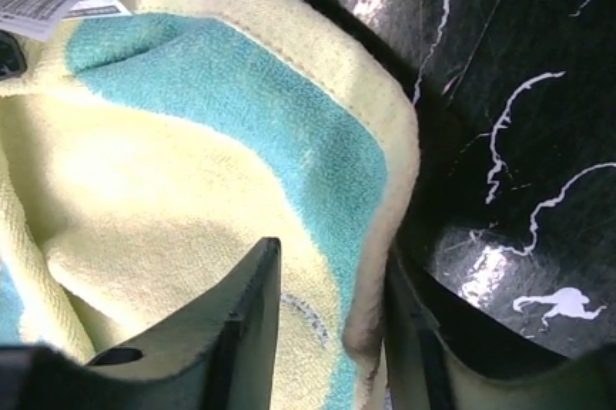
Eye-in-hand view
if the hand moves 3 in straight ahead, does it still fall short of the towel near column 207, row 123
True or false?
False
Relative to the TCP, is the barcode label near column 33, row 16 off to the right? True or false?
False
If the gripper moves 4 in in the direction it points, is it still short of the barcode label near column 33, row 16, or not? True or false?
False
